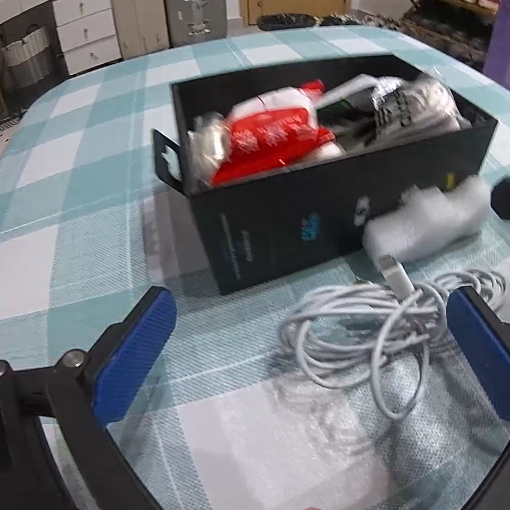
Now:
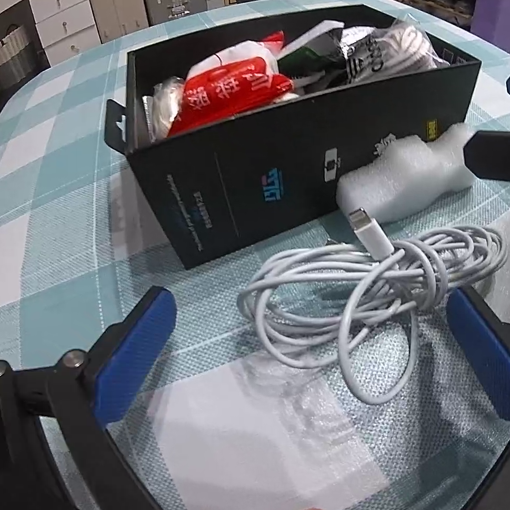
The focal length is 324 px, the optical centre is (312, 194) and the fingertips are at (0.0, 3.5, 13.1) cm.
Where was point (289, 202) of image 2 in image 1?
[321, 241]
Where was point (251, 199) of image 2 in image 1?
[289, 238]
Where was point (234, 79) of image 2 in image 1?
[282, 129]
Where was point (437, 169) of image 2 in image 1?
[453, 218]
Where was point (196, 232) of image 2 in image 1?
[237, 264]
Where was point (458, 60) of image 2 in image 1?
[478, 118]
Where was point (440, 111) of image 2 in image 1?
[458, 164]
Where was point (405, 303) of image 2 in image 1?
[420, 336]
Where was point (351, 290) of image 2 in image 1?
[377, 324]
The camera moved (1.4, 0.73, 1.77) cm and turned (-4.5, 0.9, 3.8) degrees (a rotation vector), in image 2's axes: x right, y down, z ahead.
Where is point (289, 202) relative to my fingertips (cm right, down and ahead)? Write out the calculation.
Match in image 1: (321, 241)
Lens distortion: small
Without the rotation = (321, 241) rotated by (4.5, -0.9, -3.8) degrees = (318, 215)
Disparity in x = 318 - 289 = 29 px
Pixels from centre = 318 - 312 = 6 px
Depth = (focal length * move right - pixels from centre * move ahead) / disparity = (324 * 1.4 - 6 * 1.77) / 29 = (453.6 - 10.62) / 29 = 442.98 / 29 = 15.3 cm
Right of the camera = (x - centre x) * depth / focal length = (289 - 312) * 15.3 / 324 = -1.1 cm
Down from the camera = (y - centre y) * depth / focal length = (202 - 194) * 15.3 / 324 = 0.4 cm
From the fingertips = (right, down, depth) - fingertips = (-1.1, 0.4, 15.3) - (0.0, 3.5, 13.1) = (-1.1, -3.1, 2.2) cm
Between the fingers? no
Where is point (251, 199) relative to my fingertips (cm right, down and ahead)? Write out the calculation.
Match in image 1: (289, 238)
Lens distortion: small
Without the rotation = (289, 238) rotated by (4.5, -0.9, -3.8) degrees = (286, 214)
Disparity in x = 286 - 251 = 35 px
Pixels from centre = 286 - 312 = -26 px
Depth = (focal length * move right - pixels from centre * move ahead) / disparity = (324 * 1.4 - (-26) * 1.77) / 35 = (453.6 - (-46.02)) / 35 = 499.62 / 35 = 14.3 cm
Right of the camera = (x - centre x) * depth / focal length = (251 - 312) * 14.3 / 324 = -2.7 cm
Down from the camera = (y - centre y) * depth / focal length = (199 - 194) * 14.3 / 324 = 0.2 cm
From the fingertips = (right, down, depth) - fingertips = (-2.7, 0.2, 14.3) - (0.0, 3.5, 13.1) = (-2.7, -3.3, 1.2) cm
Between the fingers? no
